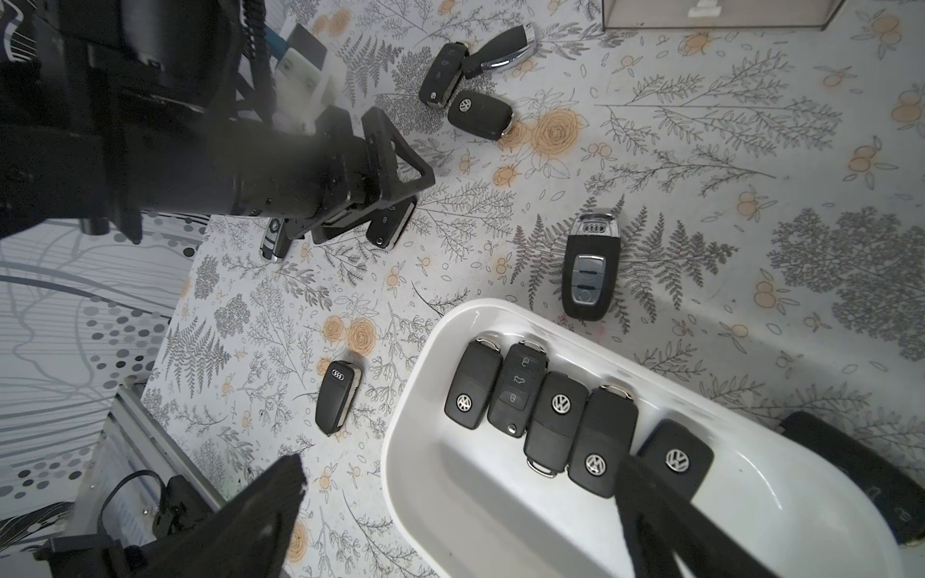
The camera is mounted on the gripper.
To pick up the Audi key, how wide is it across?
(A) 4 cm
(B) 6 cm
A
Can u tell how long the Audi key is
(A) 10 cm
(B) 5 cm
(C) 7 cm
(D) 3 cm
C
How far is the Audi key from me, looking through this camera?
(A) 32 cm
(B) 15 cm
A
